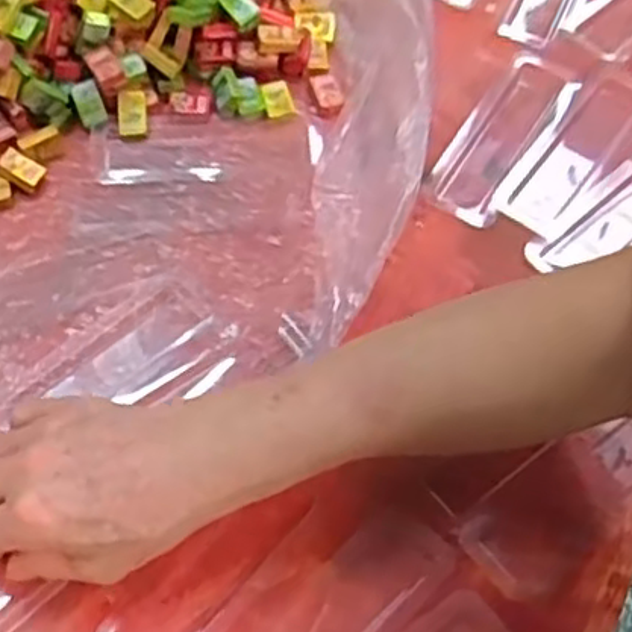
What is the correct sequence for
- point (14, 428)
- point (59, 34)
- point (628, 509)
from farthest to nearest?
1. point (59, 34)
2. point (628, 509)
3. point (14, 428)

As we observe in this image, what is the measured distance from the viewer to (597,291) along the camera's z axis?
38.6cm

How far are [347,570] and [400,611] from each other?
3.3 cm

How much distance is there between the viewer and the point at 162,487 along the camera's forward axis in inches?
14.08

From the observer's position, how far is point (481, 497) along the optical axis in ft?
1.481

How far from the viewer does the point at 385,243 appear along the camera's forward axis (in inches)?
20.26

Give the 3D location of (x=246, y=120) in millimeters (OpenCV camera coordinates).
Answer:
(-46, -118, 571)

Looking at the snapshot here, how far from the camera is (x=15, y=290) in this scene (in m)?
0.490

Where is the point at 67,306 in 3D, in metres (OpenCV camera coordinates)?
(-0.141, -0.005, 0.487)

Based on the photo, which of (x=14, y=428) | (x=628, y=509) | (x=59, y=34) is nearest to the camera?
(x=14, y=428)

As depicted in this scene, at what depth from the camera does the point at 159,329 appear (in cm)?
48.7

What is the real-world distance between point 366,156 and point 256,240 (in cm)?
8.8

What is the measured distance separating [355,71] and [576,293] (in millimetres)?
273

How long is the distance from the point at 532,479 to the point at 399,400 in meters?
0.126

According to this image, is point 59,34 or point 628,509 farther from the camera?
point 59,34

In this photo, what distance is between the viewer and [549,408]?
1.278ft

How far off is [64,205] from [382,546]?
27.5cm

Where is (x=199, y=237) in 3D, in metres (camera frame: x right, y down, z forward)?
(-0.070, -0.044, 0.524)

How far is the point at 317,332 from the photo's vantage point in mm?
483

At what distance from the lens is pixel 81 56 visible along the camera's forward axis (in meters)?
0.550

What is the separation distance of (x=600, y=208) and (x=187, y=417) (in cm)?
32.5
